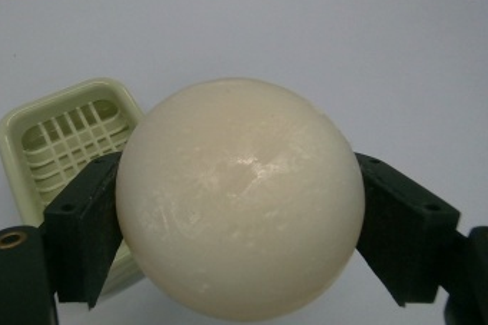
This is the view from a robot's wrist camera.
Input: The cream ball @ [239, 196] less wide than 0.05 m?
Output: nope
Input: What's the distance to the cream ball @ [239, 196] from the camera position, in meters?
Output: 0.07 m
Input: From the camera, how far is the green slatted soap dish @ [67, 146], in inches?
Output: 8 in
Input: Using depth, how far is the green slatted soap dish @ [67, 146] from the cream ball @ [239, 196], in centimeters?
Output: 16 cm
